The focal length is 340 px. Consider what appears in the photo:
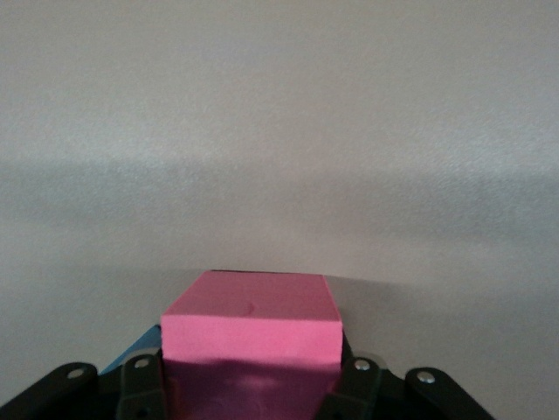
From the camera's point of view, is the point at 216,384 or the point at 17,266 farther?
the point at 17,266

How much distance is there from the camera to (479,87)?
0.493 feet

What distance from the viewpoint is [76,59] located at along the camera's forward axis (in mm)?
168

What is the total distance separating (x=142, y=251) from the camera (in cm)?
17.5

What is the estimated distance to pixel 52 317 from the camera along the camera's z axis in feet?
0.604

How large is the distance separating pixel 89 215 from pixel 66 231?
0.016m

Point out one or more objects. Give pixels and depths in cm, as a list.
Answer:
- blue block [150, 339]: 16.3 cm
- bright pink block [251, 337]: 11.2 cm

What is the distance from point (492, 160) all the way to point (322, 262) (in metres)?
0.091

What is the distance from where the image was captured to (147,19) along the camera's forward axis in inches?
6.38

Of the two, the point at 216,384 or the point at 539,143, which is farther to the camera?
the point at 539,143

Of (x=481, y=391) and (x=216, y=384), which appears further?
(x=481, y=391)

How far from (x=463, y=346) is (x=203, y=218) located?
0.464 feet

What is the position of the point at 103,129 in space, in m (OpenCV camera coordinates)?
(-0.090, -0.043, 0.170)

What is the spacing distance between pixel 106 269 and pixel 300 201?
10.8cm

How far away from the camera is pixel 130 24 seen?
0.163 metres

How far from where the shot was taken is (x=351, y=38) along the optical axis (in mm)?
153

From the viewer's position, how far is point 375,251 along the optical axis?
162mm

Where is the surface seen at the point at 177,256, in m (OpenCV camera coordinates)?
(-0.053, 0.022, 0.173)
